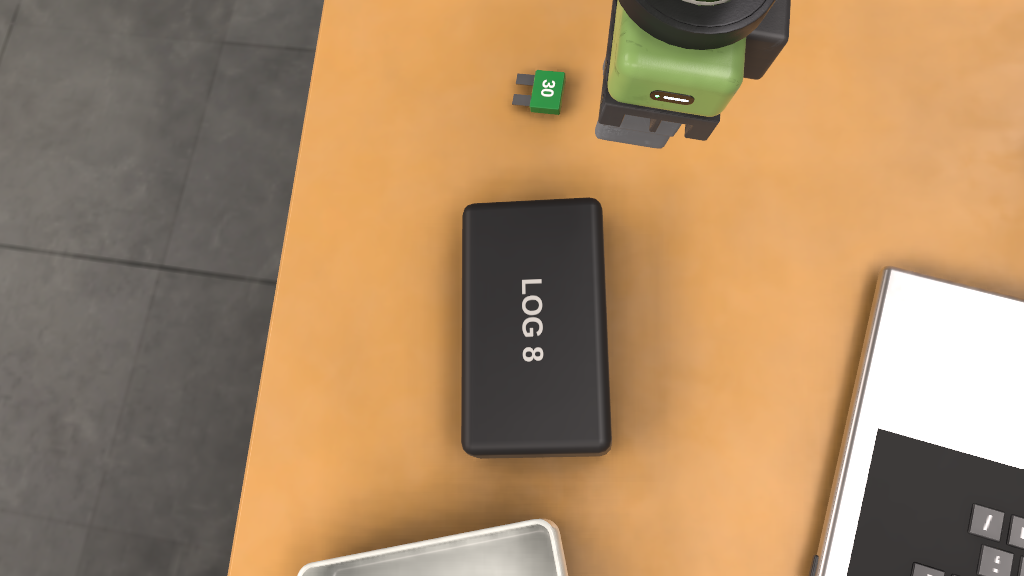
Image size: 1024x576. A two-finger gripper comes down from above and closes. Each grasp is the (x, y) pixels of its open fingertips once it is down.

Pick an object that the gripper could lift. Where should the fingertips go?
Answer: [[536, 130], [553, 58]]

